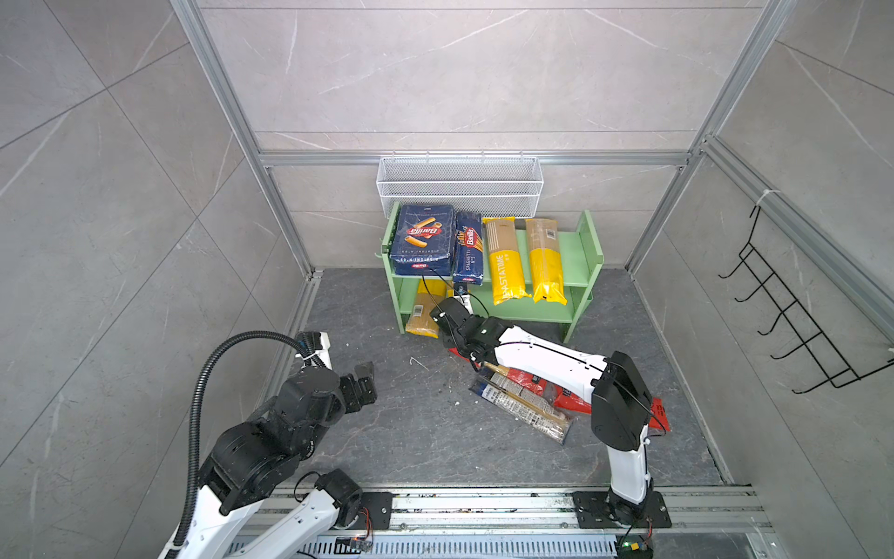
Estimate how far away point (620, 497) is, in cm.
64.5
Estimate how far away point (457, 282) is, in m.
0.781
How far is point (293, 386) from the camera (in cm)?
42.1
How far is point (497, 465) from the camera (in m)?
0.816
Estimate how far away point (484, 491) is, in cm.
78.1
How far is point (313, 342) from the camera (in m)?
0.525
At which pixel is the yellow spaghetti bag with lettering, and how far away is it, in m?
(508, 280), 0.787 m
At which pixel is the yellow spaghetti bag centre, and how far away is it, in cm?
(547, 274), 80.0 cm
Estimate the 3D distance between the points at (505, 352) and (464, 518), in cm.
42.5
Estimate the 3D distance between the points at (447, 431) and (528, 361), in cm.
39.8
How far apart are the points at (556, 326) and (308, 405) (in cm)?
80.5
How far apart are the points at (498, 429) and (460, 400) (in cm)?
12.3
